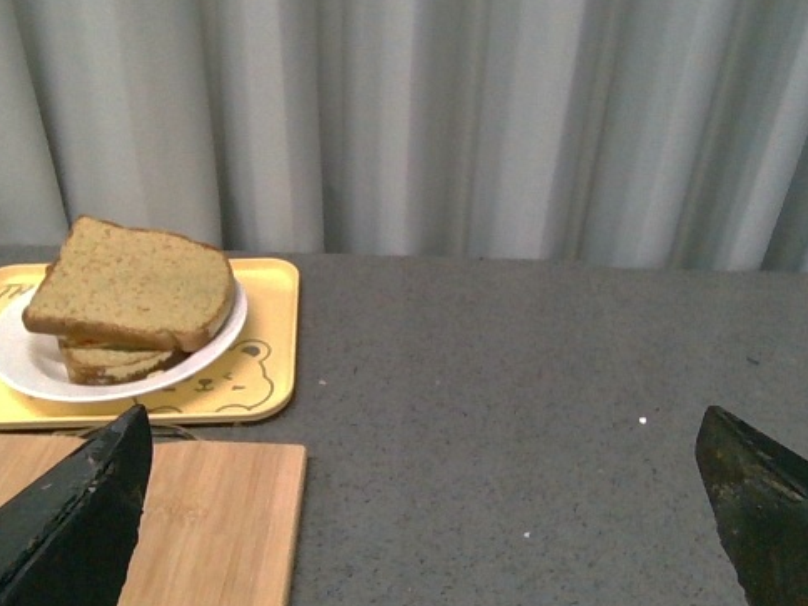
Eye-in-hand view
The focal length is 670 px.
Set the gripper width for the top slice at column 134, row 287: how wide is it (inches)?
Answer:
5.4
